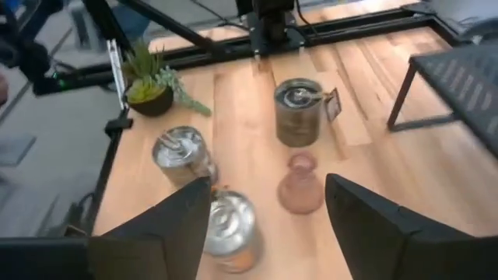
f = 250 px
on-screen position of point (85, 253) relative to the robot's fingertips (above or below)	below
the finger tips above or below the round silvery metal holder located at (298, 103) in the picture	below
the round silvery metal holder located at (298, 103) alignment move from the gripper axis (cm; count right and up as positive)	(+6.6, -2.5)
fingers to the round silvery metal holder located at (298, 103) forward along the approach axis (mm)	279
